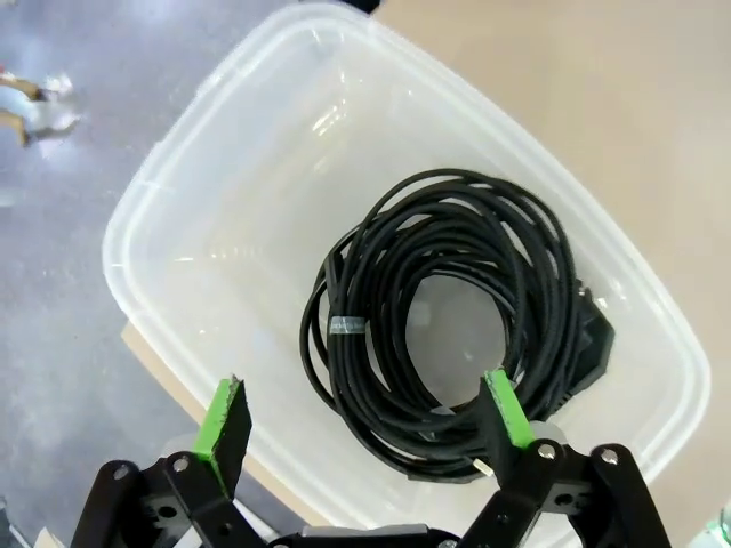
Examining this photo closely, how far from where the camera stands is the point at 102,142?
134.0 centimetres

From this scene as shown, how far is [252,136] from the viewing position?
0.251 m

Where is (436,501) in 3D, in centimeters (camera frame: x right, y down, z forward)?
(6.2, 18.9, 31.7)

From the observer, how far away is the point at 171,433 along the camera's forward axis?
138.2 cm

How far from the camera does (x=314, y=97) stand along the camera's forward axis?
0.263 meters

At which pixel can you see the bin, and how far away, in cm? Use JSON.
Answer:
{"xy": [206, 217], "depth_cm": 27.5}

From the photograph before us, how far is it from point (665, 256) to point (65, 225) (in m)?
1.873

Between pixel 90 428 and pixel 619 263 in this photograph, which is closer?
pixel 619 263

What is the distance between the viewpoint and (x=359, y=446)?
316 millimetres

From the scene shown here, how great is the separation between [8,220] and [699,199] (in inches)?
92.81

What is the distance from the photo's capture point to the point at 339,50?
0.207m

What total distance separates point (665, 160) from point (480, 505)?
330 mm

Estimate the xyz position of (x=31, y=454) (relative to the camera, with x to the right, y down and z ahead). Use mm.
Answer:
(-1814, 948, 1579)

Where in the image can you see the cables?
(457,285)

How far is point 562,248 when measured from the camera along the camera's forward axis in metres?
0.204

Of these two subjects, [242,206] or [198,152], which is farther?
[242,206]

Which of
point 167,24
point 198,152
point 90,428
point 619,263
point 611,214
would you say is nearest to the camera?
point 619,263

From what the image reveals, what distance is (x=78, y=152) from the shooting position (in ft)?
4.474

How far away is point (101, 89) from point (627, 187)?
71.17 inches
